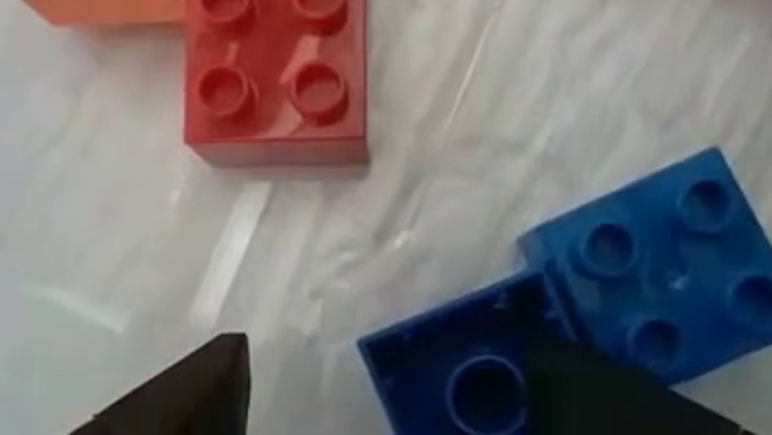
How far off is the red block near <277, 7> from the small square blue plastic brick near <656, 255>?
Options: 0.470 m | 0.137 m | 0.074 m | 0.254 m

0.074 m

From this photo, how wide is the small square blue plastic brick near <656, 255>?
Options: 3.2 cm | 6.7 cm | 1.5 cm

3.2 cm

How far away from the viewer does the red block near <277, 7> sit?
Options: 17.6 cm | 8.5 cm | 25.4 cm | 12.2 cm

12.2 cm

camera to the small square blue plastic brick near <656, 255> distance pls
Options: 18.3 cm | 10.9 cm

10.9 cm

